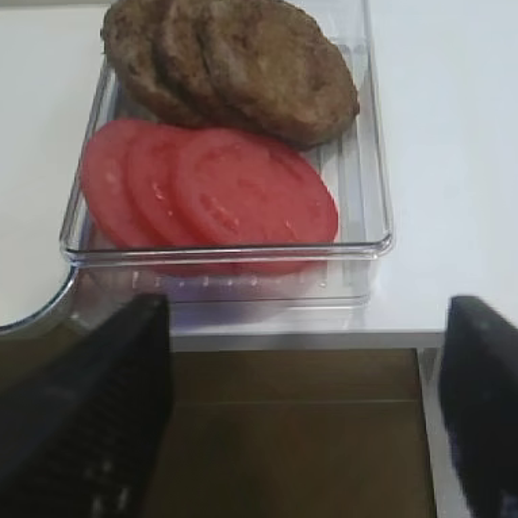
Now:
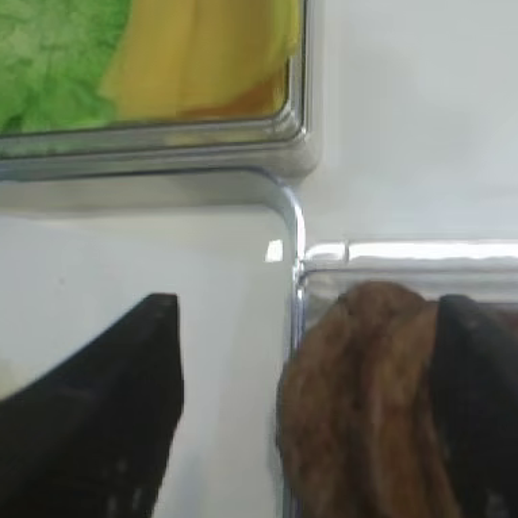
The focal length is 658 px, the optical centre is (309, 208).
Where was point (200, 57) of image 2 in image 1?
out of view
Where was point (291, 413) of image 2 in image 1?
[113, 14]
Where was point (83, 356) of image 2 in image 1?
on the gripper
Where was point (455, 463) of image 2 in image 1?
on the gripper
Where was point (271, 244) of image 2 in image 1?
hidden
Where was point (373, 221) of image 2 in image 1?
hidden
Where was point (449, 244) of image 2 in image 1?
hidden
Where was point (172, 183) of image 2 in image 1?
out of view
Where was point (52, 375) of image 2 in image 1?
on the gripper
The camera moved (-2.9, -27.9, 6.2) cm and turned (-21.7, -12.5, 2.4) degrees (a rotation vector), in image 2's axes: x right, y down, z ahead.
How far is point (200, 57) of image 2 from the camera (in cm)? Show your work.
In image 1: out of view, so can't triangulate
Depth by eye ≈ 29.3 cm
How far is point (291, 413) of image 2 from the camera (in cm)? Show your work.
In image 1: (113, 14)
Lens distortion: small
Without the rotation = (113, 14) rotated by (21.7, 12.5, -2.4) degrees = (224, -283)
Parallax in y = -283 - 413 = -696 px
Pixels from centre = -283 - 208 = -491 px
Depth = (focal length * move down - pixels from centre * move ahead) / parallax = (658 * (-27.9) - (-491) * 6.2) / (-696) = (-18358.2 - (-3044.2)) / (-696) = -15314 / (-696) = 22.0 cm
